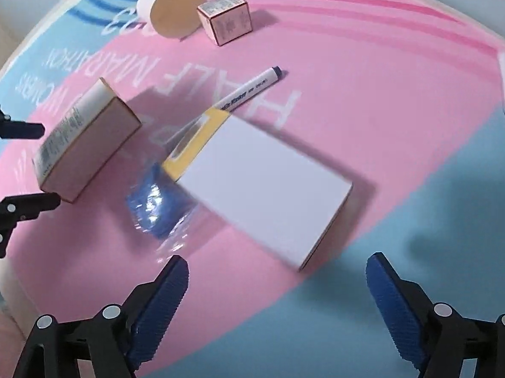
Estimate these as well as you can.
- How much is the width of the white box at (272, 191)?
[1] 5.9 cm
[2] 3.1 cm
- [1]
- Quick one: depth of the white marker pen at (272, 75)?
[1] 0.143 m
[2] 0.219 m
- [2]
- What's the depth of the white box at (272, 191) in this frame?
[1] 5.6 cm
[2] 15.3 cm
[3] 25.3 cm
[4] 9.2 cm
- [2]
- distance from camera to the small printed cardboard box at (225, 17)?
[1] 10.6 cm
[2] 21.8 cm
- [2]
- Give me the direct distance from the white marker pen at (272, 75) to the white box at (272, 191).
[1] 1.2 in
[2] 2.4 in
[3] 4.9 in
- [3]
